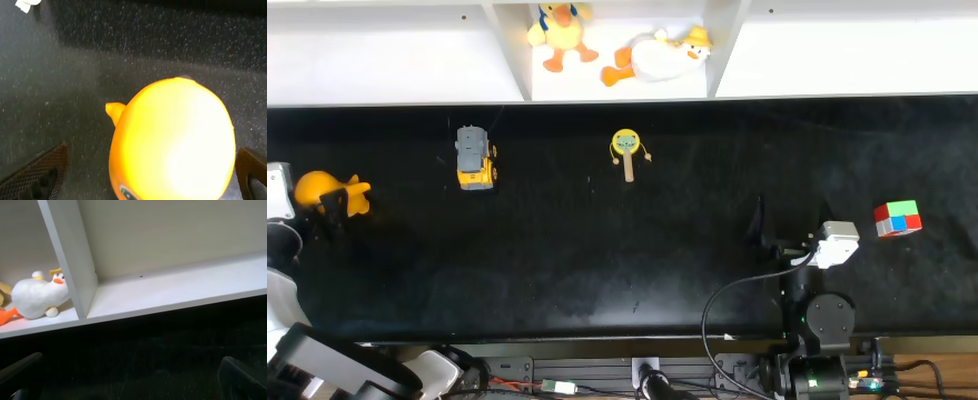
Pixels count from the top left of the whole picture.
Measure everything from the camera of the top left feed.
The depth of the surface at <77, 173> exceeds that of the surface at <250, 169> by 11.5 cm.
Between the surface at <13, 148> and the surface at <218, 29>, the greater distance from the camera belongs to the surface at <218, 29>.
Along the camera's viewing axis, the surface at <144, 73> is 23.2 cm out.
The distance between the lens and the surface at <77, 132> is 21.1 cm.
From the look of it, the surface at <25, 187> is 6.9 cm from the camera.
The surface at <250, 169> and the surface at <144, 73> are 17.0 cm apart.
From the surface at <25, 187> to the surface at <218, 29> it is 27.3 cm.
